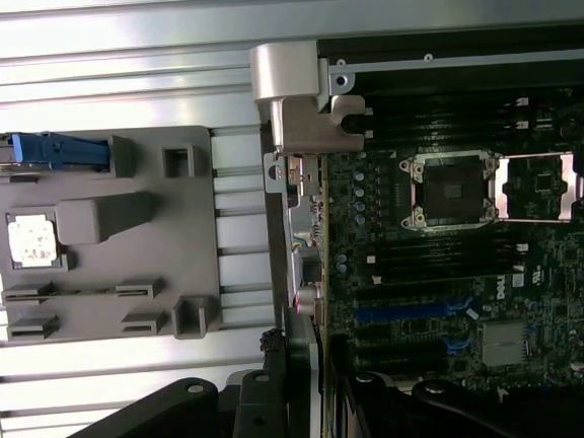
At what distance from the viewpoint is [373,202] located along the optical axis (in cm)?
38.6

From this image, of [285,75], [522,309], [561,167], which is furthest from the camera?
[522,309]

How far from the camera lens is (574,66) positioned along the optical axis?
0.263m

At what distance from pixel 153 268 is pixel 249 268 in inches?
3.82

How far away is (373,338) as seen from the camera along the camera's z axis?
15.87 inches

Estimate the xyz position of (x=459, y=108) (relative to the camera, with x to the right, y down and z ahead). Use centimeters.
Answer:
(15.7, -10.3, 38.0)

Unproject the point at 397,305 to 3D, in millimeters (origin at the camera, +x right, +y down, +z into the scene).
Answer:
(106, 87, 399)

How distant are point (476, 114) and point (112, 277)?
1.277 feet

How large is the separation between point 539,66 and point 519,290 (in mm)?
240

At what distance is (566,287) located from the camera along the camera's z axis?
0.408 meters

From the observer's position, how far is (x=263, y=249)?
406 mm

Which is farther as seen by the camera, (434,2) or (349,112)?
(434,2)

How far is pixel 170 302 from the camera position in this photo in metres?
0.403

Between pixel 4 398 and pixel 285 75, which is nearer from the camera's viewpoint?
pixel 285 75

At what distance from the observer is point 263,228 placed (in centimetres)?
40.4

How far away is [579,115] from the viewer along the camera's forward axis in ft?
1.276

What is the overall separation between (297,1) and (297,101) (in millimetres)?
207

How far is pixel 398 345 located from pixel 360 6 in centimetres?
33.5

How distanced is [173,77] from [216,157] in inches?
3.39

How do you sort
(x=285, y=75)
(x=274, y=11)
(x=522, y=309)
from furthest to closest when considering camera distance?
1. (x=522, y=309)
2. (x=274, y=11)
3. (x=285, y=75)

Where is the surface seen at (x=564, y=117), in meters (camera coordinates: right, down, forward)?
(0.261, -0.098, 0.388)

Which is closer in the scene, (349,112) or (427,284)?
(349,112)

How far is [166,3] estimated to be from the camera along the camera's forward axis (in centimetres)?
37.7
